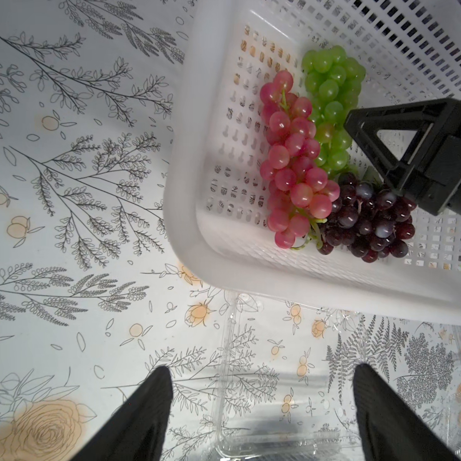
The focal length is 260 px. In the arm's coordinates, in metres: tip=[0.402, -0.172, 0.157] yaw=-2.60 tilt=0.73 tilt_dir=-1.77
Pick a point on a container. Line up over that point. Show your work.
Container: at (284, 408)
Where the gripper would land: (172, 302)
Gap right in the picture ≈ 0.114 m
Gap up in the picture ≈ -0.114 m
Picture right, in the arm's axes = (cos(yaw), sin(yaw)) = (cos(-2.60), sin(-2.60)) = (-0.857, -0.516)
Picture up, in the arm's axes = (-sin(yaw), cos(yaw)) = (0.516, -0.857)
Move = gap right · picture right + gap up · picture up = 0.114 · (-0.857, -0.516) + (-0.114) · (0.516, -0.857) = (-0.157, 0.039) m
Goal = tip + move = (0.402, -0.172) + (-0.157, 0.039) = (0.245, -0.133) m
Length of the move = √((-0.157)² + 0.039²) = 0.162 m
Lined up already (within 0.02 m)? 0.162 ≥ 0.02, so no
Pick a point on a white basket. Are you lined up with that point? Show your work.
White basket: at (251, 37)
Where the gripper would land: (172, 302)
Gap right in the picture ≈ 0.066 m
Gap up in the picture ≈ 0.226 m
Picture right, in the arm's axes = (cos(yaw), sin(yaw)) = (cos(-2.60), sin(-2.60)) = (-0.857, -0.516)
Picture up, in the arm's axes = (-sin(yaw), cos(yaw)) = (0.516, -0.857)
Move = gap right · picture right + gap up · picture up = 0.066 · (-0.857, -0.516) + 0.226 · (0.516, -0.857) = (0.060, -0.228) m
Goal = tip + move = (0.402, -0.172) + (0.060, -0.228) = (0.462, -0.400) m
Length of the move = √(0.060² + (-0.228)²) = 0.236 m
Lined up (within 0.02 m)? 0.236 ≥ 0.02, so no
